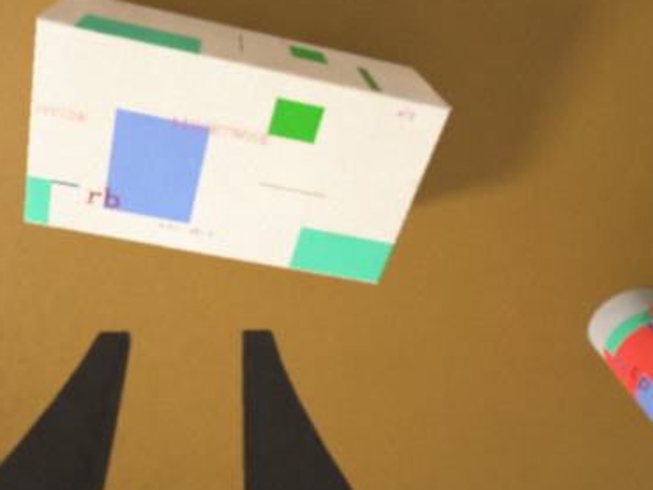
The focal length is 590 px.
camera range to point column 173, row 335:
307 millimeters
viewer distance to the box near column 223, row 138:
199 millimeters
relative depth point column 401, row 443 wrt point column 75, row 59:
200 millimeters
additional distance point column 450, row 480 beyond point column 502, row 222:
104 millimeters
dist the box near column 223, row 138 to point column 502, row 222:
155 millimeters
point column 517, row 205 distance from viewpoint:
293 millimeters
